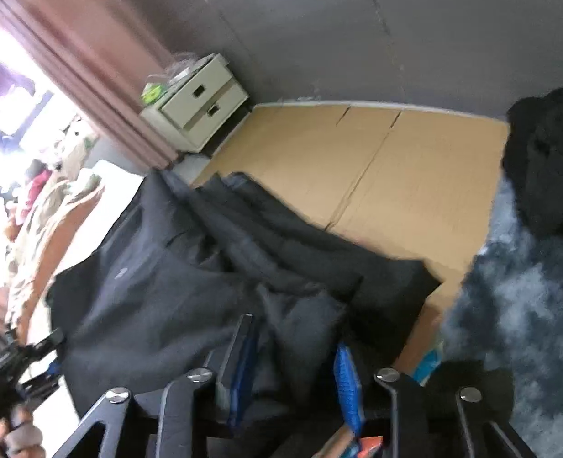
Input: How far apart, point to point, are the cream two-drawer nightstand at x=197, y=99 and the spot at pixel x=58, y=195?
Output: about 77.3cm
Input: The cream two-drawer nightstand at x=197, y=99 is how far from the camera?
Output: about 119.8cm
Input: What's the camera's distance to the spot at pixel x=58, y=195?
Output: about 93.6cm
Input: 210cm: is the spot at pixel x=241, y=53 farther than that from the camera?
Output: no
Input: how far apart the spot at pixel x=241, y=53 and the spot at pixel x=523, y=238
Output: about 129.9cm
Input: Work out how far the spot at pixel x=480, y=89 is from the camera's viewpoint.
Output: about 62.1cm
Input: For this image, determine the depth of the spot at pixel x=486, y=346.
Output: about 39.0cm
